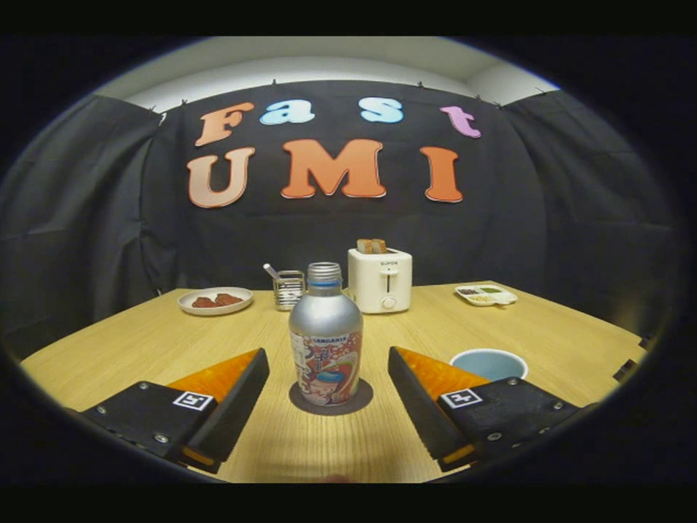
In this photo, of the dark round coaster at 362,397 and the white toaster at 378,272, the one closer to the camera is the dark round coaster.
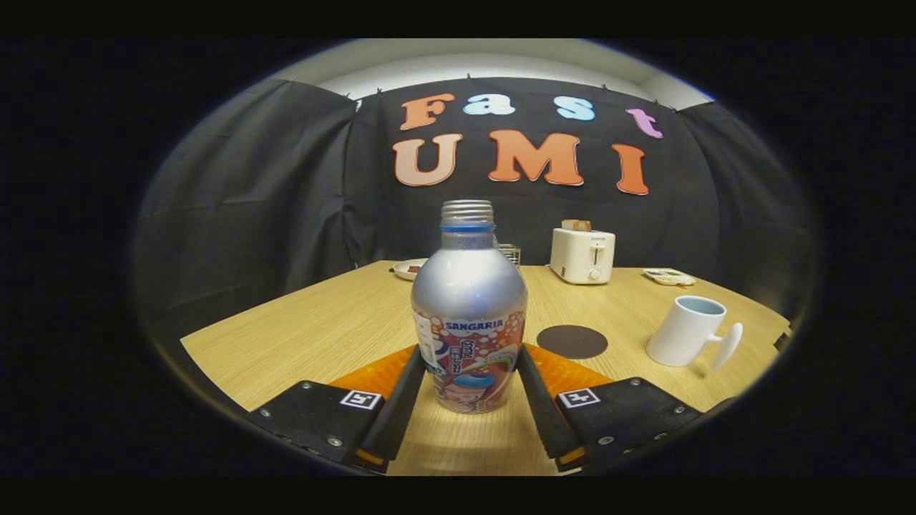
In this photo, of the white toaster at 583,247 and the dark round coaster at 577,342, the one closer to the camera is the dark round coaster.
